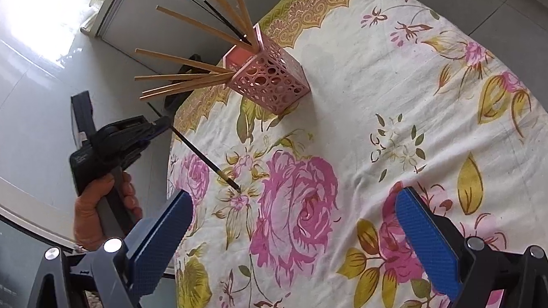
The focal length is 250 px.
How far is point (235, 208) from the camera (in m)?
0.363
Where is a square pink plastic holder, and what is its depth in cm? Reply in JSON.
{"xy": [269, 78], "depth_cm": 33.3}
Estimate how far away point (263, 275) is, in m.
0.271
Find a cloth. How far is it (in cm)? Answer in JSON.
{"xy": [300, 278], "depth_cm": 23.8}
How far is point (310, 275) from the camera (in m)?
0.233
